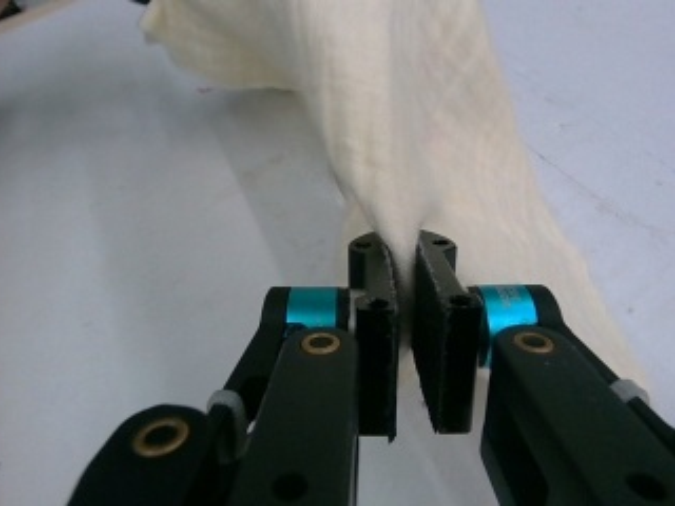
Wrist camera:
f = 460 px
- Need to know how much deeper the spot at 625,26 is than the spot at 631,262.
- 8.6 cm
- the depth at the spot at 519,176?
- 20.2 cm
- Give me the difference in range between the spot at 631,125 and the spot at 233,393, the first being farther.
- 14.7 cm
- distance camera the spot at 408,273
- 10.2 cm
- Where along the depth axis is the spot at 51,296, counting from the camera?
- 21.8 cm
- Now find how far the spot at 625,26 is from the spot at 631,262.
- 17.0 cm
